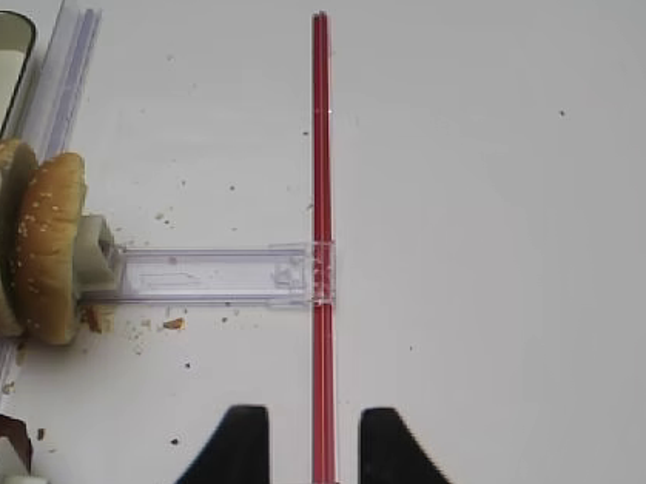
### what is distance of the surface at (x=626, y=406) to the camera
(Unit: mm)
322 mm.

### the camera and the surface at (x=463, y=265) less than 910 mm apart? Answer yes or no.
Yes.

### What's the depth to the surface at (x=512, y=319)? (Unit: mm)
348 mm.

